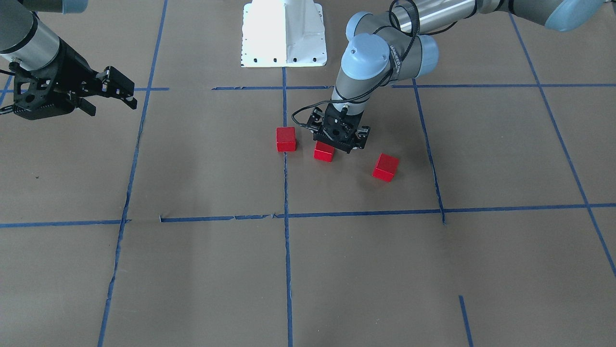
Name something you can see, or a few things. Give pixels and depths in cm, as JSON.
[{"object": "torn horizontal blue tape", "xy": [197, 219], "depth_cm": 82.0}, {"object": "short horizontal blue tape", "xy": [93, 221], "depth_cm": 80.9}, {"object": "centre vertical blue tape", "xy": [288, 278], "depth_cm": 77.6}, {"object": "wrinkled vertical blue tape", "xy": [418, 103], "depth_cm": 99.7}]
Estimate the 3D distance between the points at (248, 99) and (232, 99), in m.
0.046
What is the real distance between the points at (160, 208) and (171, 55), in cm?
49.5
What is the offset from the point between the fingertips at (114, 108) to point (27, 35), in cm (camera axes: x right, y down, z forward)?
0.1, -5.9, -21.0
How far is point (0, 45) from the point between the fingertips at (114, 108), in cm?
22.6
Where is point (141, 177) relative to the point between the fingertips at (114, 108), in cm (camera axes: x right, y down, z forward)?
-3.9, 14.0, 18.4
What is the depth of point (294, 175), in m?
0.880
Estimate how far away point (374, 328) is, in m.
0.737
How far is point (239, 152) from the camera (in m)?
0.899
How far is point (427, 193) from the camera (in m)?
0.878
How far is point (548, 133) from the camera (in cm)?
97.0
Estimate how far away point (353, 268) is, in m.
0.787
